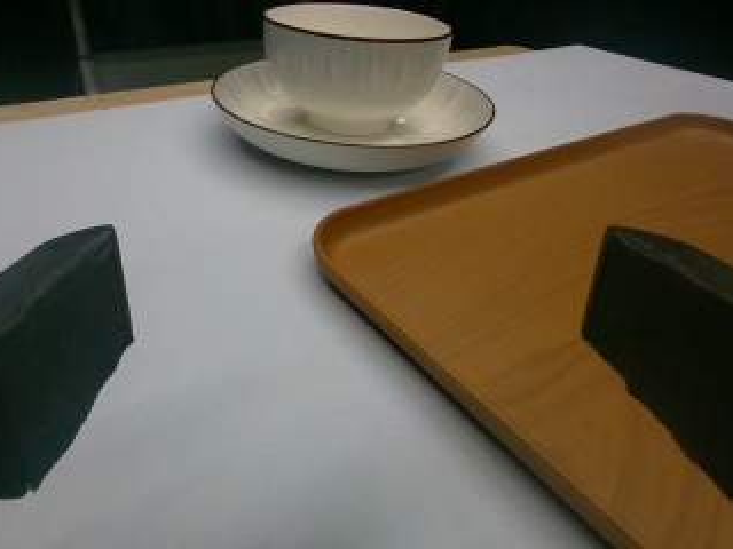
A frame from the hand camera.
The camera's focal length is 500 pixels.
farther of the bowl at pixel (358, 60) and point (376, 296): The bowl at pixel (358, 60)
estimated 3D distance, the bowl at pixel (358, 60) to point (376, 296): 139 millimeters
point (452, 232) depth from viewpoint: 247 millimeters
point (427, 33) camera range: 326 millimeters
